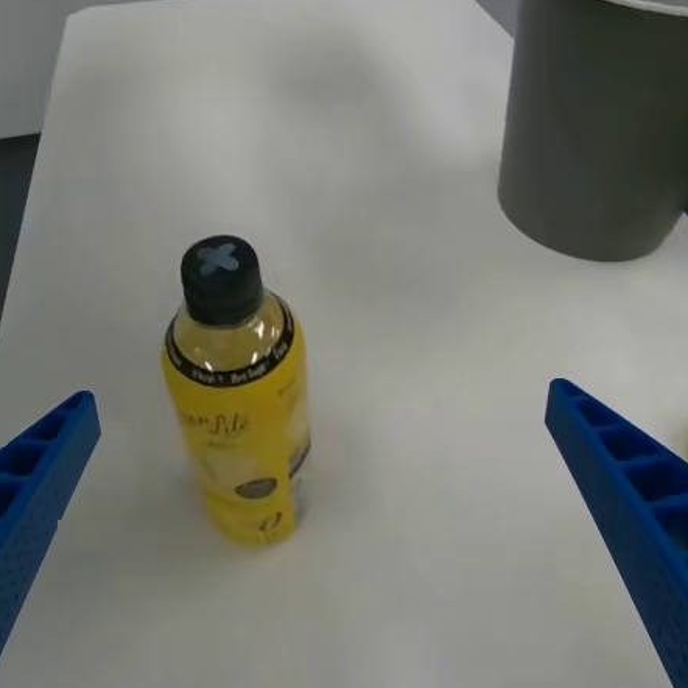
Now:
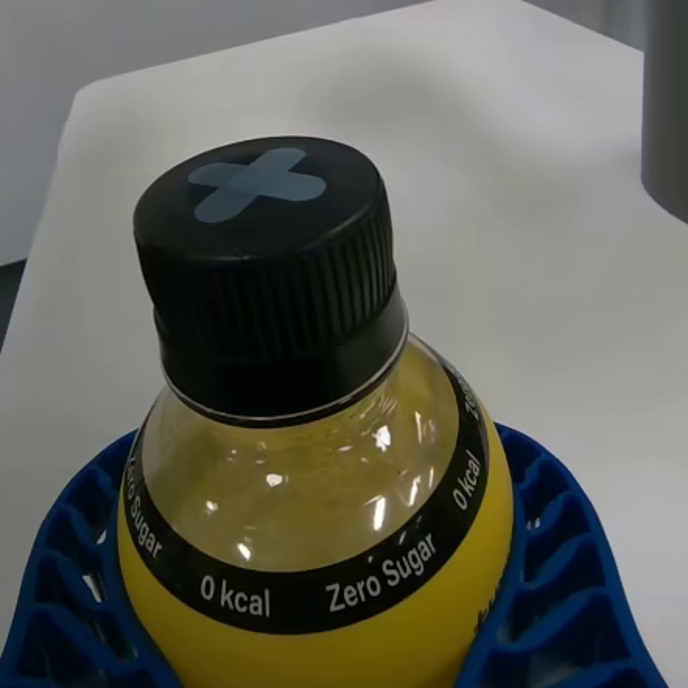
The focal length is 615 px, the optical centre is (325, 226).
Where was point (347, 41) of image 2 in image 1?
[312, 9]
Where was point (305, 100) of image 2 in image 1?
[267, 66]
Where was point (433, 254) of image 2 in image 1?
[336, 222]
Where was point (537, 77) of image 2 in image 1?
[455, 79]
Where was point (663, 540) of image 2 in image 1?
[420, 418]
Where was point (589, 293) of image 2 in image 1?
[431, 266]
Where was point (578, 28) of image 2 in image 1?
[503, 35]
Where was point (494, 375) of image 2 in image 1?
[353, 313]
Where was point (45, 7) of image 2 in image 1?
out of view
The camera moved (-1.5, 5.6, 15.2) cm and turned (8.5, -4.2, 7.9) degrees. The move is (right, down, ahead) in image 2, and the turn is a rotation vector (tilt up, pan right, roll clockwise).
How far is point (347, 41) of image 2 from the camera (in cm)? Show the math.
Same point in image 1: (312, 9)
Lens distortion: small
Corrected for the turn = (312, 9) rotated by (-8.5, 4.2, -7.9) degrees = (334, 108)
Parallax in y = 108 - 41 = 67 px
Pixels from centre = 108 - 226 = -118 px
Depth = (focal length * move down - pixels from centre * move ahead) / parallax = (615 * 5.6 - (-118) * 15.2) / 67 = (3444 - (-1793.6)) / 67 = 5237.6 / 67 = 78.2 cm
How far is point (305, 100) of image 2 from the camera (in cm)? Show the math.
Same point in image 1: (267, 66)
Lens distortion: small
Corrected for the turn = (267, 66) rotated by (-8.5, 4.2, -7.9) degrees = (299, 167)
Parallax in y = 167 - 100 = 67 px
Pixels from centre = 167 - 226 = -59 px
Depth = (focal length * move down - pixels from centre * move ahead) / parallax = (615 * 5.6 - (-59) * 15.2) / 67 = (3444 - (-896.8)) / 67 = 4340.8 / 67 = 64.8 cm
